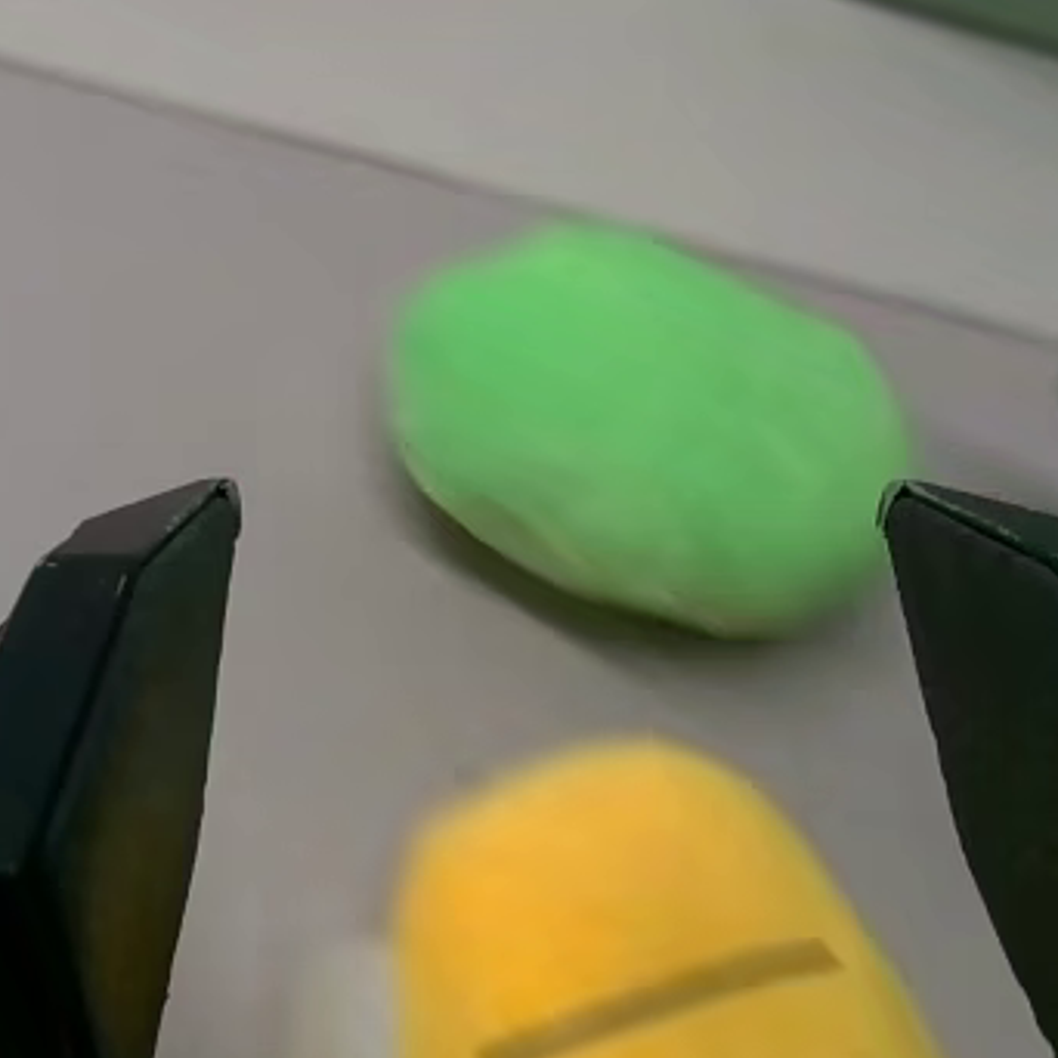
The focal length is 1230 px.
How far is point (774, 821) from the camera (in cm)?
17.2
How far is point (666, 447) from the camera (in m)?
0.21
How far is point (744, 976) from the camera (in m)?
0.14
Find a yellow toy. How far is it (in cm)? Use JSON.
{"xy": [657, 1000], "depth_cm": 14.4}
